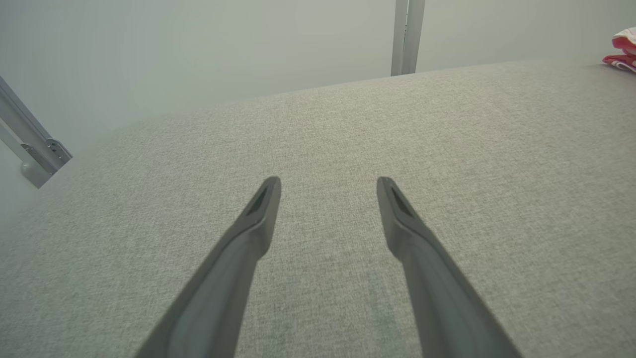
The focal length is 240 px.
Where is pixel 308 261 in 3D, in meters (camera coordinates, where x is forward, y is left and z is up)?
(0.149, 0.006, -0.055)

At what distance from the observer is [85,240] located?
183 millimetres

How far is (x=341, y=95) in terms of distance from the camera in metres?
0.33

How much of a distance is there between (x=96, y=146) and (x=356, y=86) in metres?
0.38

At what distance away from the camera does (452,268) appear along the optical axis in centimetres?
6.6

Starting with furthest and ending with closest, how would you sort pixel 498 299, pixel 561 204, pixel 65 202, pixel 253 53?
pixel 253 53 > pixel 65 202 > pixel 561 204 > pixel 498 299

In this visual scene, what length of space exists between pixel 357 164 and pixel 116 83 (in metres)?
0.70

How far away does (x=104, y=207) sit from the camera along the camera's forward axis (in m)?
0.21

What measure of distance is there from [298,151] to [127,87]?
631 millimetres

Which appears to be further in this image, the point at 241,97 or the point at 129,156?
the point at 241,97

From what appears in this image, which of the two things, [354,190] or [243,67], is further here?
[243,67]

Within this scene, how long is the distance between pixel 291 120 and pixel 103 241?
0.20 metres

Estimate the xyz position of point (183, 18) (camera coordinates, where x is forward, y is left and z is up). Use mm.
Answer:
(532, 302, 344)

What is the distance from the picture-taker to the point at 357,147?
8.90 inches

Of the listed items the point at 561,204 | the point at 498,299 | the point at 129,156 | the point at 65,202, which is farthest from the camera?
the point at 129,156

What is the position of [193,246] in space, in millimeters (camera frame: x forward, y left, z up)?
(166, 86, -52)

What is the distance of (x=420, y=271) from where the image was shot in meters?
0.07

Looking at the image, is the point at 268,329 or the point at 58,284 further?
the point at 58,284

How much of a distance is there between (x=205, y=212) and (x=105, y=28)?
2.041 feet

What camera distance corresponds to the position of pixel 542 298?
121mm

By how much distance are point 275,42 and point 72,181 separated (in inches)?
19.56

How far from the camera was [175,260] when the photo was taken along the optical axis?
16.0 centimetres

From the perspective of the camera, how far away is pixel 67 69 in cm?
55.3
